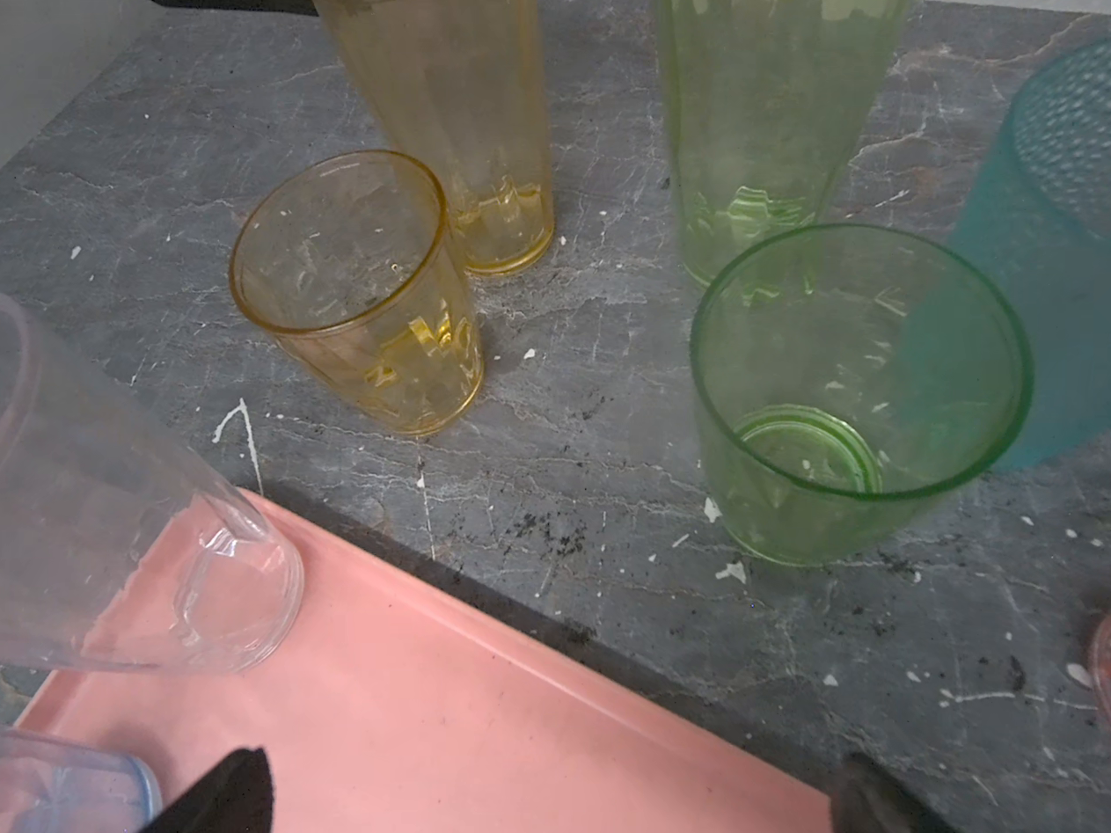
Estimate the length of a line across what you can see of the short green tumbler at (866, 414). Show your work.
Actual span ≈ 8.3 cm
Edge pixels: (769, 240), (921, 511)
Span in pixels = sqrt((921 - 769)^2 + (511 - 240)^2) = 311 px
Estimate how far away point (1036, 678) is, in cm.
19.5
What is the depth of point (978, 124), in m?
0.301
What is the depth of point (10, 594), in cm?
13.8
